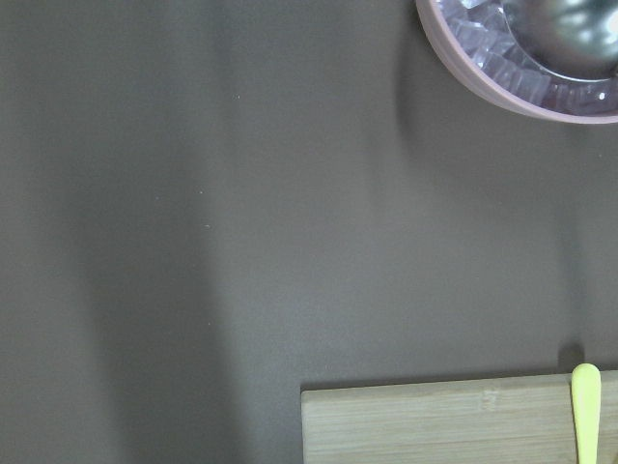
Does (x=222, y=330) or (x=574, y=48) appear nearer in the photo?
(x=574, y=48)

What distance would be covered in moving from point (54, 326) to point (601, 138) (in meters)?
0.437

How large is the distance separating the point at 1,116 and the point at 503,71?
0.340 meters

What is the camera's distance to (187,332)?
0.340 m

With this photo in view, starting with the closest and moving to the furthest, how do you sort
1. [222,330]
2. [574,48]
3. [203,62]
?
[574,48]
[203,62]
[222,330]

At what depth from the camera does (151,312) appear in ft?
1.107

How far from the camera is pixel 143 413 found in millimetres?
345

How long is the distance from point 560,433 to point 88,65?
0.452 m

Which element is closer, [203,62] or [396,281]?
[203,62]

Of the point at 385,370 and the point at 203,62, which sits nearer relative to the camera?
the point at 203,62

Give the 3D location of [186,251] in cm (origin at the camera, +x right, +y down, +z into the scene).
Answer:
(-9.2, 1.6, 33.4)

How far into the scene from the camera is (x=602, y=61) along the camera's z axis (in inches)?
9.39

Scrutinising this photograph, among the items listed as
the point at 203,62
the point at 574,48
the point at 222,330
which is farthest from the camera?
the point at 222,330

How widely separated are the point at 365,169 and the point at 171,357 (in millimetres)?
205

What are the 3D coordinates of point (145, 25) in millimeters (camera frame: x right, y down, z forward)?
(-117, -145, 316)

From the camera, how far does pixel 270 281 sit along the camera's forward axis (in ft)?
1.113

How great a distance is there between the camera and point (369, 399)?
13.47 inches

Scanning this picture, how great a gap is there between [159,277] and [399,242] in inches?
7.20

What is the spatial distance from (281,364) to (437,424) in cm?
13.0

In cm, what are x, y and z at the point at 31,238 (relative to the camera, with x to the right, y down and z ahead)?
(-20.5, 0.6, 32.8)

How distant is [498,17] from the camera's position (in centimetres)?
26.6

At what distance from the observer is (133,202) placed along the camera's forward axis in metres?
0.329

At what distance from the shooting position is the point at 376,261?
13.42 inches
